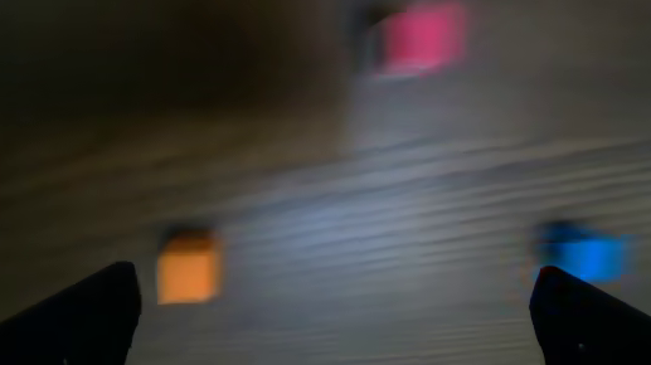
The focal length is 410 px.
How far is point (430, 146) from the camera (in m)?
0.250
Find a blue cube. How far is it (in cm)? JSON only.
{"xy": [584, 252], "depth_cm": 24.6}
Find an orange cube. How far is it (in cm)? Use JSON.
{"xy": [189, 268], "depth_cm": 21.0}
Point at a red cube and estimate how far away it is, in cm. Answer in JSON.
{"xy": [421, 37], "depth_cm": 19.0}
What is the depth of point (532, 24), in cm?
25.0
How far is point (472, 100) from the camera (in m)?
0.250
